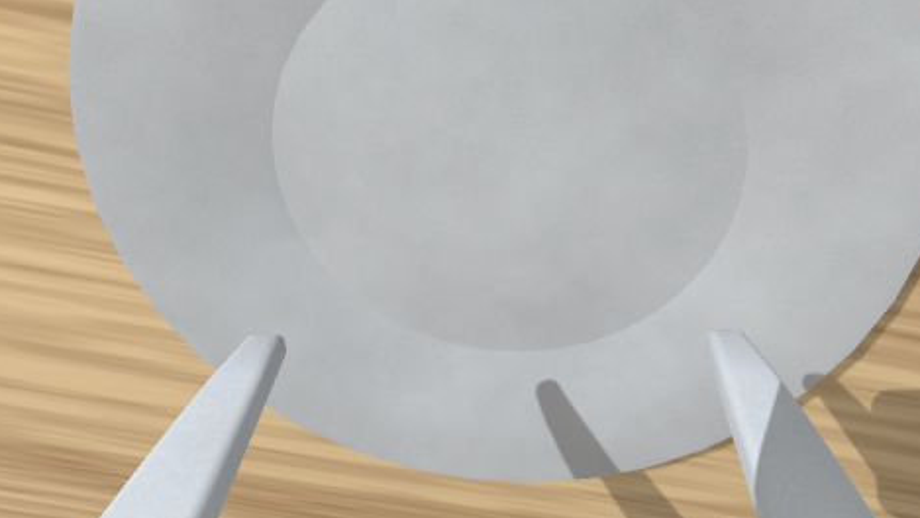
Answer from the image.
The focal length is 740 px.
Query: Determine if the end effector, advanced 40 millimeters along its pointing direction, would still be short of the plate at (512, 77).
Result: yes
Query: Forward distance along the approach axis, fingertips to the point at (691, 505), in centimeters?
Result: 8.5 centimeters.
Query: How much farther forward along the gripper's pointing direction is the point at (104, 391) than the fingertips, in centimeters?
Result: 9.4 centimeters.
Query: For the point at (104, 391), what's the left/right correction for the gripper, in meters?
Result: My estimate is 0.150 meters left.
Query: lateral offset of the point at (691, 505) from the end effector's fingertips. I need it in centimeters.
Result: Best guess: 7.1 centimeters right.
